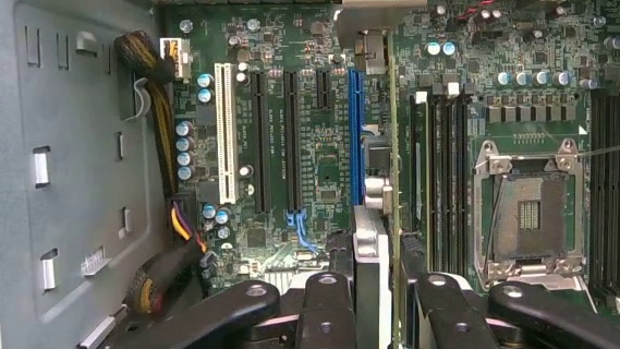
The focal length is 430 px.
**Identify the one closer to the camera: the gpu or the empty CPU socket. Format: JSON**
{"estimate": "gpu"}

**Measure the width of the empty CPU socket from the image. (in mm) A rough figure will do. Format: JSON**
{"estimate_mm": 77}

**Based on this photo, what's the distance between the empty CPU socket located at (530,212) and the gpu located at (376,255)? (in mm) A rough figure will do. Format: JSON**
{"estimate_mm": 191}

